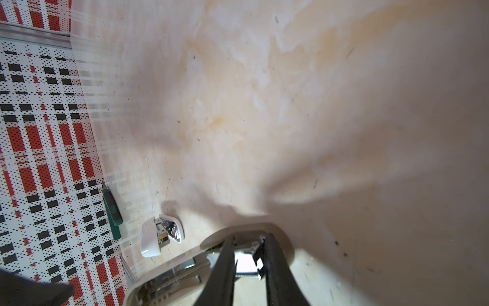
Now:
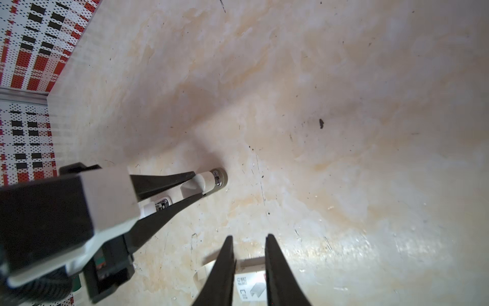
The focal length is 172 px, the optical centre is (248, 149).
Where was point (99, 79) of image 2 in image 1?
[97, 18]
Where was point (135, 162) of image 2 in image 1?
[143, 152]
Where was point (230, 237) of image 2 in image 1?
moved
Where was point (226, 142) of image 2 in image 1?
[276, 199]
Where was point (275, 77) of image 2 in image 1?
out of view
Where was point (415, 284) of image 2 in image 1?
out of view
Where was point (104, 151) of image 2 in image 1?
[116, 122]
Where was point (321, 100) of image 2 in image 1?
out of view
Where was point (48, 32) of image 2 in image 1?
out of view
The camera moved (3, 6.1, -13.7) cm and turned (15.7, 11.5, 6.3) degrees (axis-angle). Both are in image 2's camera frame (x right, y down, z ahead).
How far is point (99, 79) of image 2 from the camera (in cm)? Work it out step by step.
Match in image 1: (97, 18)
Lens distortion: small, but non-square pixels can throw off triangulation
Depth ~ 40.8 cm
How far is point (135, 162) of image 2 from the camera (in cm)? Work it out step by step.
Match in image 1: (143, 152)
Lens distortion: small
With the camera's turn undone = (143, 152) rotated by (-15.7, -11.5, -6.3) degrees = (84, 222)
Disparity in y = 222 - 162 = 60 px
Pixels from centre = 222 - 149 = 73 px
Depth = (focal length * move down - pixels from centre * move ahead) / disparity = (172 * 6.1 - 73 * (-13.7)) / 60 = (1049.2 - (-1000.1)) / 60 = 2049.3 / 60 = 34.2 cm
